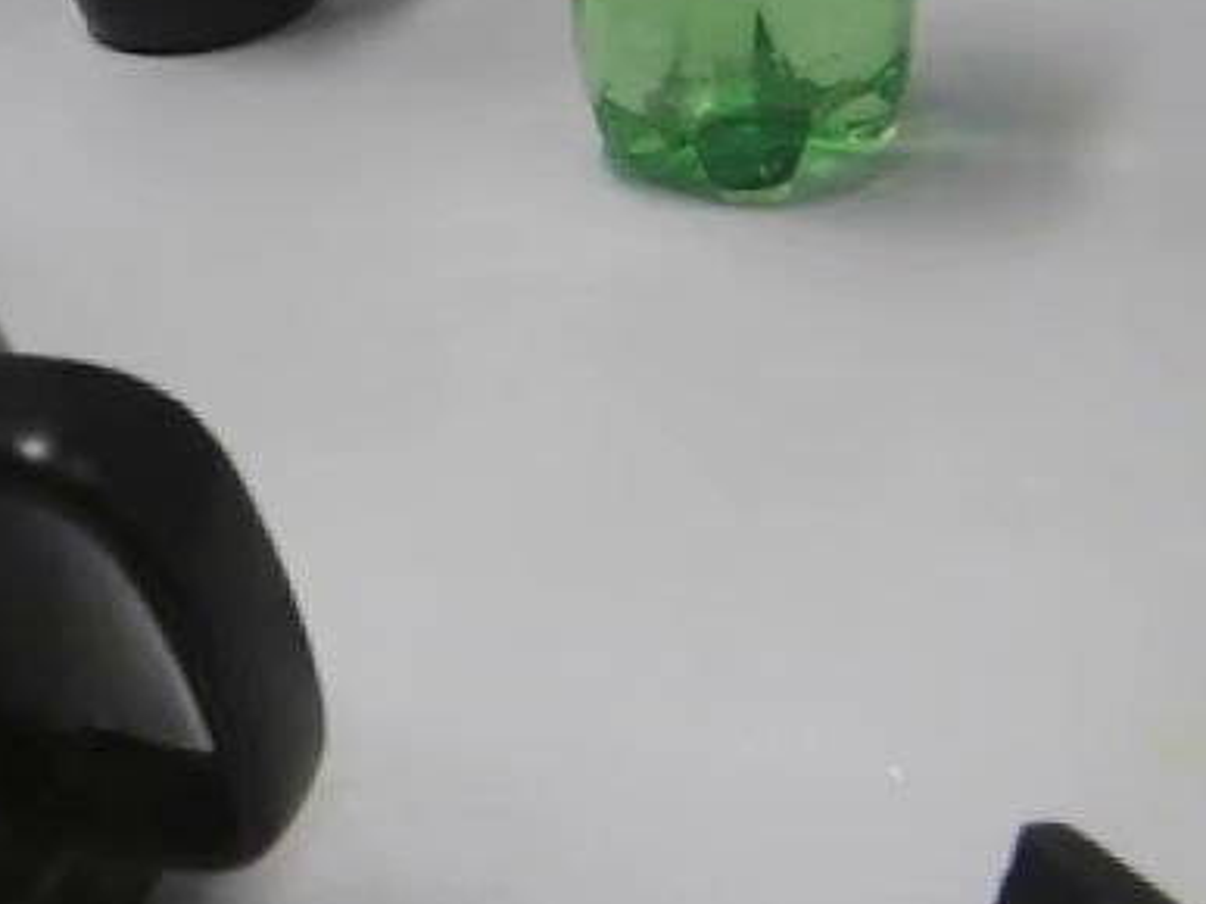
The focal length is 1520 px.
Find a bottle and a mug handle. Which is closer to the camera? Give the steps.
Bottle: pixel (743, 76), depth ≈ 26.0 cm
Mug handle: pixel (79, 437), depth ≈ 11.2 cm
Depths: 11.2 < 26.0
Closer: mug handle
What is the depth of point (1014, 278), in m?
0.245
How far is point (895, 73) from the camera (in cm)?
27.1
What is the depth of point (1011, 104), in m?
0.287
